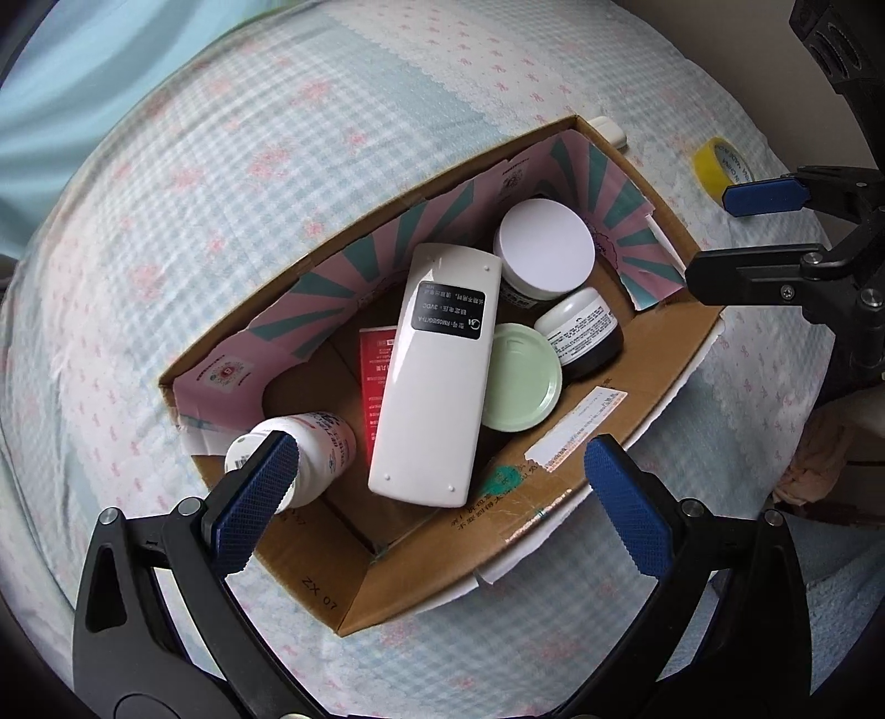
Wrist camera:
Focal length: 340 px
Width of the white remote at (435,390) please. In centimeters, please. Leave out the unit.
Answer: 5.5
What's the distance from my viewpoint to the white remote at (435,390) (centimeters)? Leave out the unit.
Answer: 18.5
